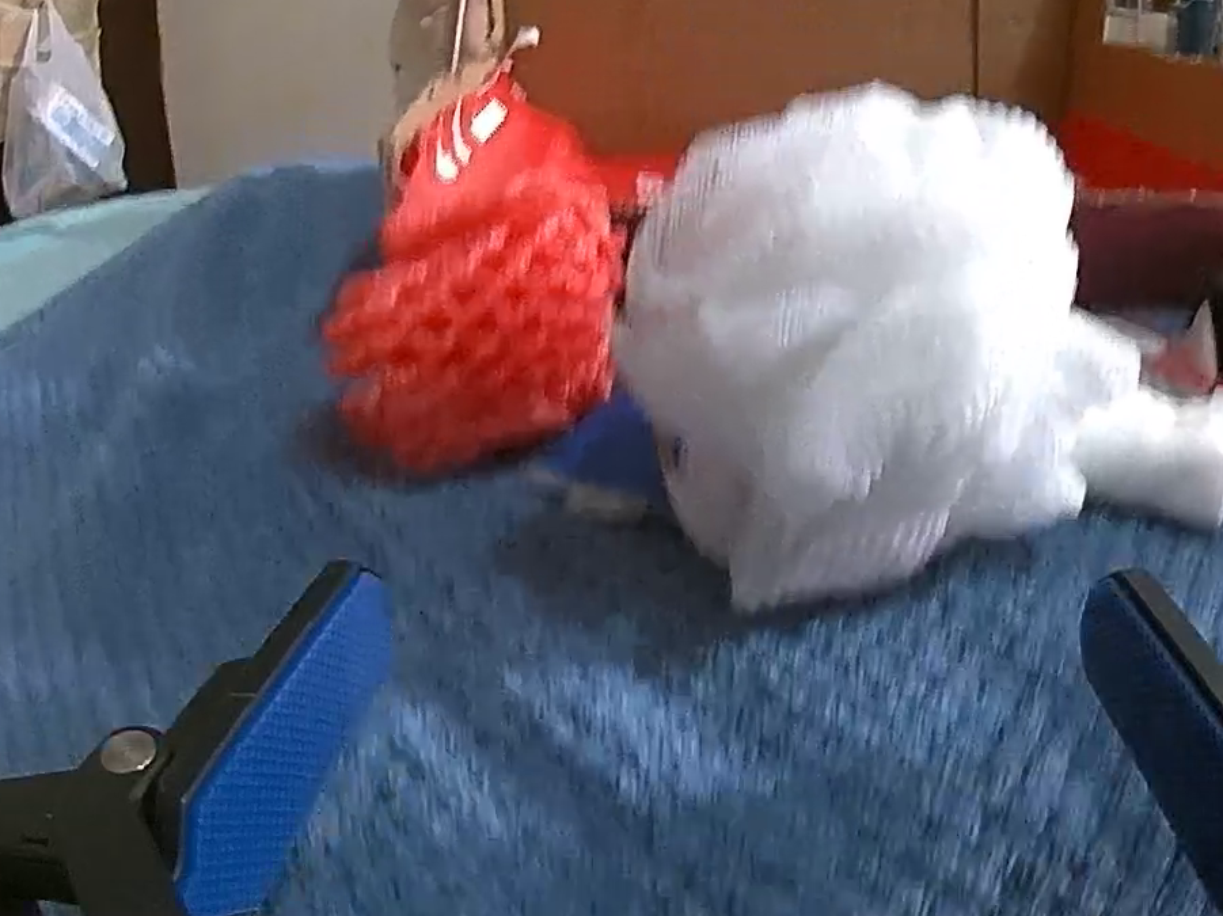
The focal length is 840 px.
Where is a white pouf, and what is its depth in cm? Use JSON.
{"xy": [850, 338], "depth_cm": 11.8}
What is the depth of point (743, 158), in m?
0.123
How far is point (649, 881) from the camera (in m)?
0.091
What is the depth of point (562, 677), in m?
0.125
